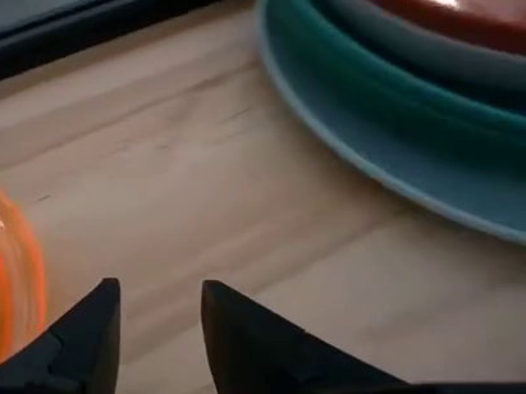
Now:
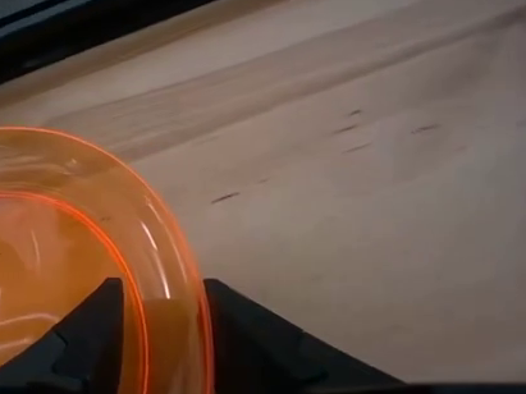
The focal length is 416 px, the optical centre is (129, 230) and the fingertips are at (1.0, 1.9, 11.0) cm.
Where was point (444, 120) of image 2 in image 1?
[168, 143]
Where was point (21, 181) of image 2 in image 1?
out of view
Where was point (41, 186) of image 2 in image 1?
out of view
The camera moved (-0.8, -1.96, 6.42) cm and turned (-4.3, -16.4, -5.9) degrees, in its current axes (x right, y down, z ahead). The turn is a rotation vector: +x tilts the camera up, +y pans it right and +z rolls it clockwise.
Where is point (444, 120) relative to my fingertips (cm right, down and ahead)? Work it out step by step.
Match in image 1: (168, 143)
Lens distortion: small
Corrected for the turn = (168, 143) rotated by (4.3, 16.4, 5.9) degrees = (309, 113)
Shift in x = 309 - 444 = -135 px
Pixels from centre = 309 - 129 = 180 px
Depth = (focal length · move right - pixels from centre · move ahead) / shift = (416 · (-0.8) - 180 · 6.42) / (-135) = (-332.8 - 1155.6) / (-135) = -1488.4 / (-135) = 11.0 cm
Right of the camera ≈ 8.5 cm
Down from the camera ≈ -3.0 cm
From the fingertips = (right, down, depth) - fingertips = (8.5, -3.0, 11.0) - (1.0, 1.9, 11.0) = (7.5, -4.9, 0.0) cm
Would closing now pinch that exact spot? no
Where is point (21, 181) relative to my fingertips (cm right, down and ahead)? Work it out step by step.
Match in image 1: out of view, so can't triangulate
Depth ≈ 13.5 cm
Right of the camera = (x - centre x) · depth / focal length = (21 - 129) · 13.5 / 416 = -3.5 cm
Down from the camera = (y - centre y) · depth / focal length = (181 - 230) · 13.5 / 416 = -1.6 cm
From the fingertips = (right, down, depth) - fingertips = (-3.5, -1.6, 13.5) - (1.0, 1.9, 11.0) = (-4.5, -3.5, 2.5) cm
Would closing now pinch that exact spot? no
